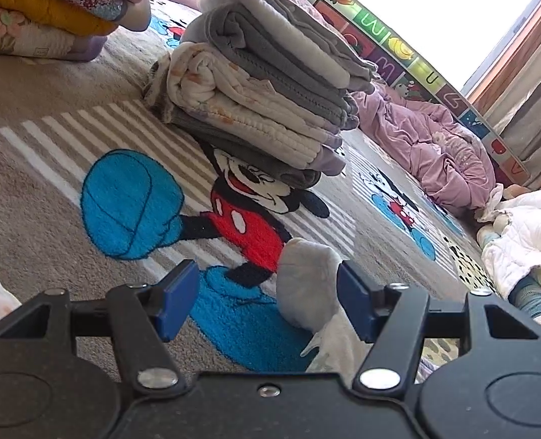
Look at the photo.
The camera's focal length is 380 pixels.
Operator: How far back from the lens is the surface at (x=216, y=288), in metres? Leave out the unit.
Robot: 0.245
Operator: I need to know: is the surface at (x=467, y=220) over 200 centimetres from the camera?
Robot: nope
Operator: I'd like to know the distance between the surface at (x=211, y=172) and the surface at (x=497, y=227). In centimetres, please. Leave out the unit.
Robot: 121.9
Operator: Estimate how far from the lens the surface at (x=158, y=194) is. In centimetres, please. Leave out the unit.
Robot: 27.7
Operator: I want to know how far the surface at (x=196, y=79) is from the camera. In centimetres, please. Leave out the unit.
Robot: 35.0
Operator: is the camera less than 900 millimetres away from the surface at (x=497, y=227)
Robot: nope
